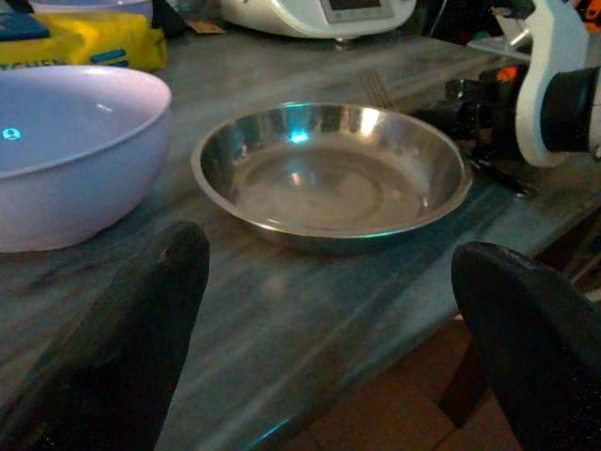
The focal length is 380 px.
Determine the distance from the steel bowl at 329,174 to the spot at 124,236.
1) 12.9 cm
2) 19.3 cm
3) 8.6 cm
1
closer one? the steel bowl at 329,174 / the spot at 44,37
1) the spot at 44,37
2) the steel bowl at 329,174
2
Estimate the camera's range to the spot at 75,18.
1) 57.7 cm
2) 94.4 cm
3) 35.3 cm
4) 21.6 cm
3
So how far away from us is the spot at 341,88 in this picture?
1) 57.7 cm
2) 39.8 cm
2
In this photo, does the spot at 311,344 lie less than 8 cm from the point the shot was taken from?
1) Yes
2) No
2
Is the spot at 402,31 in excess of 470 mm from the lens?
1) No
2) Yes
2
